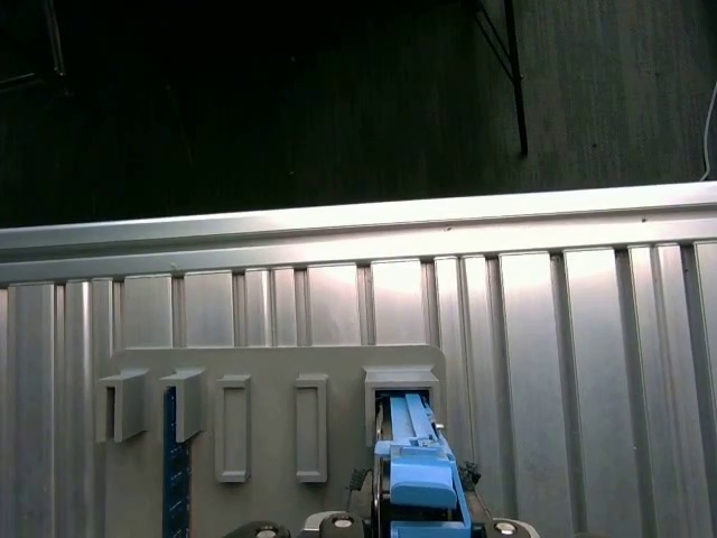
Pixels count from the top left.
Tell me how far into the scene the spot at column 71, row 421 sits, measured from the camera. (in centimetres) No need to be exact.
27 centimetres

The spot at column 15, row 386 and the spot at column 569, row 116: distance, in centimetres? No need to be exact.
119 centimetres

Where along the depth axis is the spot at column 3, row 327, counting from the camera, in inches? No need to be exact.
11 inches

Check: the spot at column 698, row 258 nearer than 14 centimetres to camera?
nope

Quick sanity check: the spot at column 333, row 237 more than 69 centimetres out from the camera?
nope

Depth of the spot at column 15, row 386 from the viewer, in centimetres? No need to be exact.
28 centimetres

